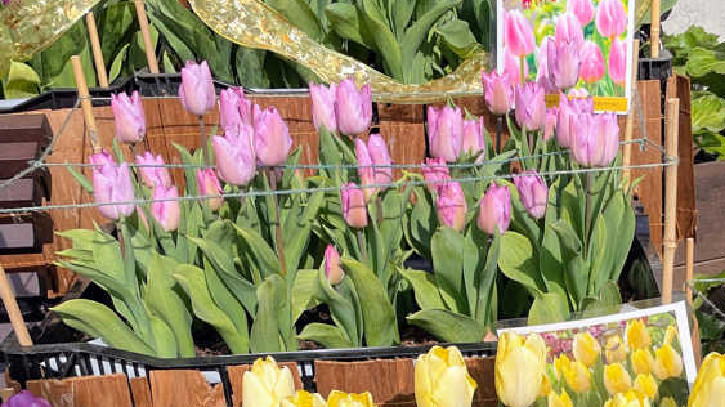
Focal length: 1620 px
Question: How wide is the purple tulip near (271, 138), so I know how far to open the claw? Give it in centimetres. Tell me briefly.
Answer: The purple tulip near (271, 138) is roughly 4 cm across.

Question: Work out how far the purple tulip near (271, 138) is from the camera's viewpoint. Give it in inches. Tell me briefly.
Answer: The camera sees the purple tulip near (271, 138) at a depth of 67 in.

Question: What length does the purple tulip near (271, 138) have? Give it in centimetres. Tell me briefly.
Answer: Tip to tip, the purple tulip near (271, 138) measures about 6 cm.

